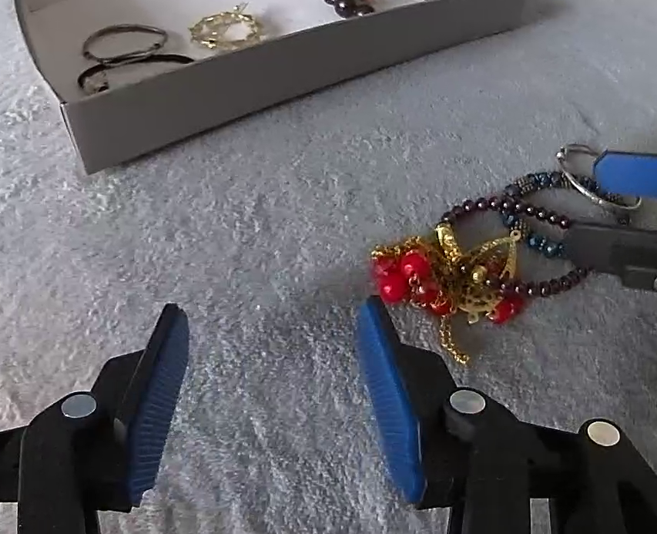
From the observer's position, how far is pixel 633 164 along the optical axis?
0.532 ft

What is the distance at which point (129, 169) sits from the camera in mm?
173

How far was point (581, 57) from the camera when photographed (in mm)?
272

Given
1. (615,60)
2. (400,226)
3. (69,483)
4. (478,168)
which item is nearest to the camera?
(69,483)

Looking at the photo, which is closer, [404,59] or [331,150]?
[331,150]

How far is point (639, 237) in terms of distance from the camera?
5.13 inches

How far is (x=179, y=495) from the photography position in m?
0.114

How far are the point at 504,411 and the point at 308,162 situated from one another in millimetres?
133

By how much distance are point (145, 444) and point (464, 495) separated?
0.053 metres

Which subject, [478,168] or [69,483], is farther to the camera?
[478,168]

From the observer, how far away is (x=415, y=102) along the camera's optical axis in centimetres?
21.6

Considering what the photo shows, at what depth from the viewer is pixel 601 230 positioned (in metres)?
0.139

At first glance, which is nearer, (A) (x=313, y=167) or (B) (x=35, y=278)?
(B) (x=35, y=278)

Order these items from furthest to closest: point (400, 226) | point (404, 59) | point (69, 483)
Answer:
point (404, 59), point (400, 226), point (69, 483)

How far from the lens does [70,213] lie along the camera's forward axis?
0.520 feet

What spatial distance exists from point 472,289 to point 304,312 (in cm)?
5.8

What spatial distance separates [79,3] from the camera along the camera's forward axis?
242mm

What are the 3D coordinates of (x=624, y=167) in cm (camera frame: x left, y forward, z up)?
(-12.4, 16.6, 3.6)

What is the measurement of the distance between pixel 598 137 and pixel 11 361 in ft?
0.935

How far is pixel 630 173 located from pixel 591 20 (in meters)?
0.246

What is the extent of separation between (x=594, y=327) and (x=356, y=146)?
122 mm

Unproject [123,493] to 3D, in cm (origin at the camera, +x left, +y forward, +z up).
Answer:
(3.1, 6.4, -3.7)

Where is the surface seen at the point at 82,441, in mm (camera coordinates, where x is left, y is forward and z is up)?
(40, 68, -31)
